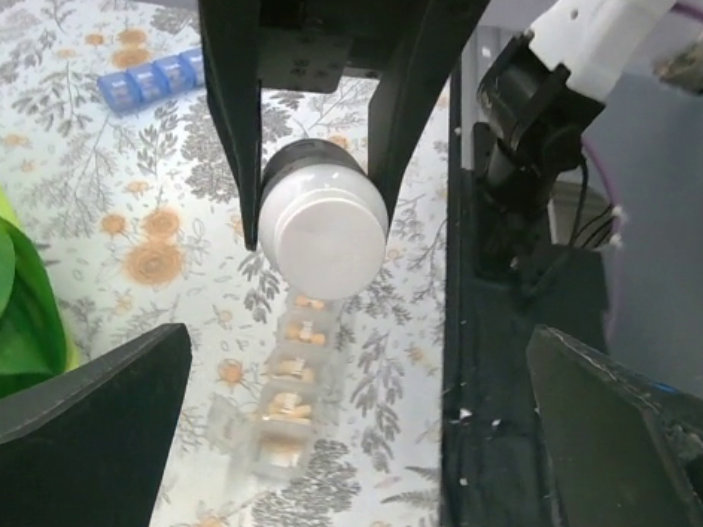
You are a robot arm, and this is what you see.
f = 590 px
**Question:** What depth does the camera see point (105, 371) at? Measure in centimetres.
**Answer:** 10.8 cm.

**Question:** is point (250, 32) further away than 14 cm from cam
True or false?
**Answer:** True.

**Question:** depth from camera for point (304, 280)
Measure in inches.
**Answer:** 8.2 in.

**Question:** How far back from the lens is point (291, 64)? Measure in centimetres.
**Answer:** 25.4 cm.

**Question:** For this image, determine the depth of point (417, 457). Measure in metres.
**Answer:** 0.390 m.

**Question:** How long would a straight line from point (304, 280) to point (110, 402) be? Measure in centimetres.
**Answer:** 10.8 cm.

